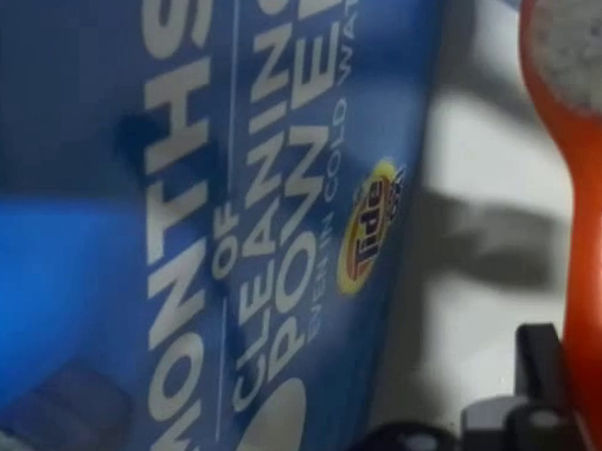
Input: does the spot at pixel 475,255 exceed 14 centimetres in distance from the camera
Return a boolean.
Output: True
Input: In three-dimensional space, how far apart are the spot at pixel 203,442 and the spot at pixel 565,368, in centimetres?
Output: 10.6 centimetres.
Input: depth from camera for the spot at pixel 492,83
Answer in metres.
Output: 0.287 metres.
